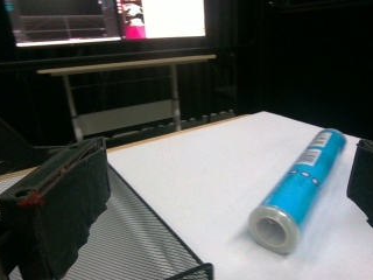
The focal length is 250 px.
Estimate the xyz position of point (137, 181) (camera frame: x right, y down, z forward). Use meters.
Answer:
(-0.085, 0.073, 0.455)

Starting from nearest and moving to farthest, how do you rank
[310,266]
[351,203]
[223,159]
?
[310,266] → [351,203] → [223,159]

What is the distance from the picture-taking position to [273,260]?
27.3 cm

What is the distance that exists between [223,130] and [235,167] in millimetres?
203

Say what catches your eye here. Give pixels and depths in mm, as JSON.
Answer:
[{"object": "tube", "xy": [298, 187], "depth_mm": 299}]

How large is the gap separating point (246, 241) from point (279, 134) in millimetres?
378

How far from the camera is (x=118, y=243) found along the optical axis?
0.317 m

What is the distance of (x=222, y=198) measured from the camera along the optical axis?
38.7 centimetres

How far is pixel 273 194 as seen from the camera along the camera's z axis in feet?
0.957

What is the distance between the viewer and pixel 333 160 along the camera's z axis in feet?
1.260

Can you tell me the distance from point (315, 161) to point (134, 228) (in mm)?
270

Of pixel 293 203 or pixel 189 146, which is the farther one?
pixel 189 146

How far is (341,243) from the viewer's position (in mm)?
286

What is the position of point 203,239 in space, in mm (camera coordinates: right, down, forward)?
(21, 124, 312)

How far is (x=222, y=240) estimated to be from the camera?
0.308 metres

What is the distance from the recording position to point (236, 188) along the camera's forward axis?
1.350ft

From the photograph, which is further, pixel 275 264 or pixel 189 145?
pixel 189 145

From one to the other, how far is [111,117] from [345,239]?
1757 mm
